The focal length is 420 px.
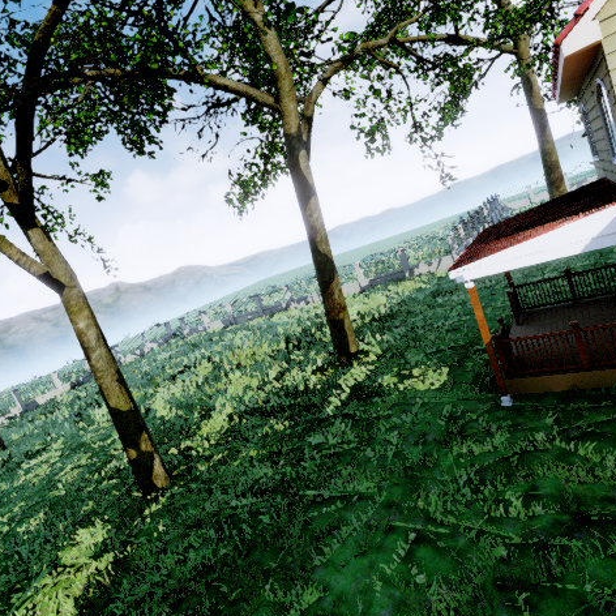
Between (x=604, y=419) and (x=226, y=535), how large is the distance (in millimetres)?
7213

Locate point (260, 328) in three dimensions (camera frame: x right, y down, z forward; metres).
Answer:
(-3.52, 1.45, 29.44)

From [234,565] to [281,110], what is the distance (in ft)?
45.0

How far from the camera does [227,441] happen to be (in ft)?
40.1

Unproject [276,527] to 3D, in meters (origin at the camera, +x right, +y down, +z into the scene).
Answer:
(-0.63, 4.07, 7.71)

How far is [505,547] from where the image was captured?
5948 mm

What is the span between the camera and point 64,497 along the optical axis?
39.7ft

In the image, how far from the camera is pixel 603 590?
503 centimetres

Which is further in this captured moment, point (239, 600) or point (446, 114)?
point (446, 114)

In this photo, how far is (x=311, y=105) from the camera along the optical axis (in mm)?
15533

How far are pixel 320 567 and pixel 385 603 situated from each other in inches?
49.5

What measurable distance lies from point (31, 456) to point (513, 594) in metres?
20.1

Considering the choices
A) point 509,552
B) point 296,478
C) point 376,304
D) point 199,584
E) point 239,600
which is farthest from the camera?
point 376,304

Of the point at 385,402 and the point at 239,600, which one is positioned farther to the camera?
the point at 385,402

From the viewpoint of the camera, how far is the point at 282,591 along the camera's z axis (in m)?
6.15

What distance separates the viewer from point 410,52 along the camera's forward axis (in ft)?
63.2

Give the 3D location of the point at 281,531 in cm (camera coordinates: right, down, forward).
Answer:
(-53, 410, 765)

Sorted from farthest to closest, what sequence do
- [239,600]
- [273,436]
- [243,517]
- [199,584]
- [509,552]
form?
1. [273,436]
2. [243,517]
3. [199,584]
4. [239,600]
5. [509,552]

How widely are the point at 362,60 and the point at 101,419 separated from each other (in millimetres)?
19322

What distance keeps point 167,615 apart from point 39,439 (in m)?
18.0

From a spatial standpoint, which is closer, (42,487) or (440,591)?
(440,591)

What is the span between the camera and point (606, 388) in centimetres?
897

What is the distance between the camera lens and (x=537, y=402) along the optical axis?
30.3 ft
